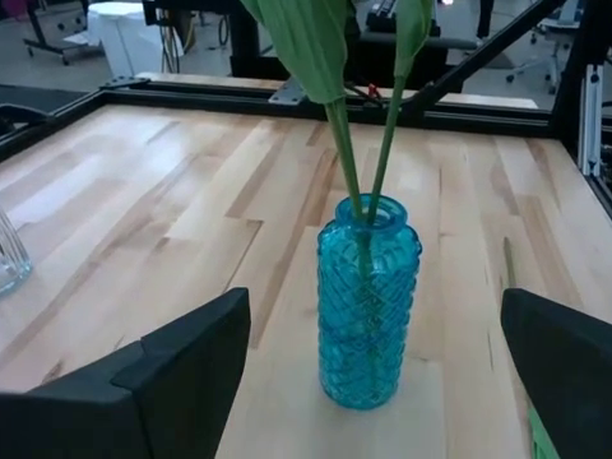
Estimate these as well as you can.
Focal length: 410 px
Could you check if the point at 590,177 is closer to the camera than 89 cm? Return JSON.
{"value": true}
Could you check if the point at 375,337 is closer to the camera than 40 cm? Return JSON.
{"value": true}
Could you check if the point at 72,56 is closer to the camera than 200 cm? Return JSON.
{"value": false}
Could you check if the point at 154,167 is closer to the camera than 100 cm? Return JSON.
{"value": true}
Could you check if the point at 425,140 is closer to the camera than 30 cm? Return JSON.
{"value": false}
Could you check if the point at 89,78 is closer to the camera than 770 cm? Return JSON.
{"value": true}
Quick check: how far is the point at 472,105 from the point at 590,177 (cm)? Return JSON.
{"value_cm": 23.0}
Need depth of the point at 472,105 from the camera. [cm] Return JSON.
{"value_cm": 65.0}
